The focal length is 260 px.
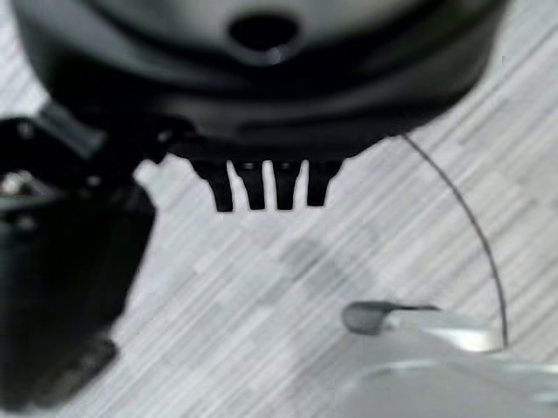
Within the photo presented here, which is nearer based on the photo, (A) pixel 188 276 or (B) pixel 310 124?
(B) pixel 310 124

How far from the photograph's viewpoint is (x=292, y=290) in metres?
0.639

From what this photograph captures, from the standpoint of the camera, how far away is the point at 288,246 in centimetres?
63.7

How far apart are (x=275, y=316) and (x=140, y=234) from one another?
0.608 metres

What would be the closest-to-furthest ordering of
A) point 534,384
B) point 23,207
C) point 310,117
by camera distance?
point 310,117 → point 23,207 → point 534,384

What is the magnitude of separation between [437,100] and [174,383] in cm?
83.7

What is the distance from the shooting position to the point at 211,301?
66.7 cm

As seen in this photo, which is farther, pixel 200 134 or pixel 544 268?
pixel 544 268

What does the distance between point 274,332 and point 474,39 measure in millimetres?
676

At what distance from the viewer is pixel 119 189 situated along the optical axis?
4.15 inches

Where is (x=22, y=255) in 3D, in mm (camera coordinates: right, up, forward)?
(-90, -13, 92)

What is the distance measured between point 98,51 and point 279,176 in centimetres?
9.4

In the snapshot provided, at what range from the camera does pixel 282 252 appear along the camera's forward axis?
2.096ft

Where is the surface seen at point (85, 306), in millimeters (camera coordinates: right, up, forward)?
(-85, -39, 116)

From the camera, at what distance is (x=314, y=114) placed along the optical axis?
0.061m

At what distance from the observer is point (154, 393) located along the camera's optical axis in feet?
2.282

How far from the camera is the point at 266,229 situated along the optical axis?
2.104 ft

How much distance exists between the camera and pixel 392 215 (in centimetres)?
60.5

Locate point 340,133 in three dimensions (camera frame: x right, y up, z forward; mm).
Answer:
(16, 22, 70)

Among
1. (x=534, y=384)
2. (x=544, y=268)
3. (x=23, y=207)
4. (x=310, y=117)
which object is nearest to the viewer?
(x=310, y=117)

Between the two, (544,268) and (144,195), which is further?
(544,268)

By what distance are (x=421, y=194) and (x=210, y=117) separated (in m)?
0.635

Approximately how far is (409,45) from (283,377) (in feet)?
2.400
